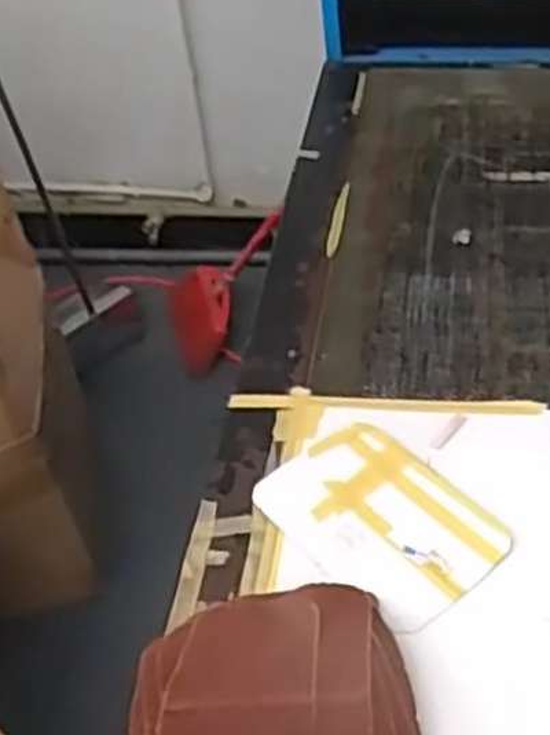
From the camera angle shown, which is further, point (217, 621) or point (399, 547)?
point (399, 547)

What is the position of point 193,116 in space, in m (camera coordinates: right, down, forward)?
(-0.162, -0.518, 2.021)

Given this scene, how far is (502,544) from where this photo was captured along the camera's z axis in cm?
72.4

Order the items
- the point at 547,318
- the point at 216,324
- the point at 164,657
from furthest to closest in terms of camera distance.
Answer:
the point at 216,324
the point at 547,318
the point at 164,657

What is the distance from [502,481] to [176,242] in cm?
149.1

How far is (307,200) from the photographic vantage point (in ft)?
3.658

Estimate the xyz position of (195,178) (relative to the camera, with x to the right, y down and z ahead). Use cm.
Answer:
(-16.2, -40.2, 208.3)

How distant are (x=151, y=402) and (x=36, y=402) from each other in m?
0.443

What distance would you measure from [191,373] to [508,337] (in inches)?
41.55

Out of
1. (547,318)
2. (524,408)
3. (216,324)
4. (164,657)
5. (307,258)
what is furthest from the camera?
(216,324)

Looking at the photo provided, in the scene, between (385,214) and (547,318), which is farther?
(385,214)

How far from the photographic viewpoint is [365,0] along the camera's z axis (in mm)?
1299

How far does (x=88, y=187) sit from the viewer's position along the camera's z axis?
2.109 metres

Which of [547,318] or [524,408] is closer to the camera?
[524,408]

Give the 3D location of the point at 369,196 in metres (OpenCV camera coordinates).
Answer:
(0.111, -0.199, 1.107)

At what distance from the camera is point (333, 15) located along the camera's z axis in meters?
1.341

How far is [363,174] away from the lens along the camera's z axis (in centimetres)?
112.7

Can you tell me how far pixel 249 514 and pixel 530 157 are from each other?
60.8cm

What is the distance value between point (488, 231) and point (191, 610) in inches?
21.27

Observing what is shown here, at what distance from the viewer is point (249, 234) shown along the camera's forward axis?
210.5 centimetres

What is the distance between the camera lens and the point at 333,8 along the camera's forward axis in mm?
1333

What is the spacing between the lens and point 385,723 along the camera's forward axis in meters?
0.579

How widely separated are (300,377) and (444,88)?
0.575 meters
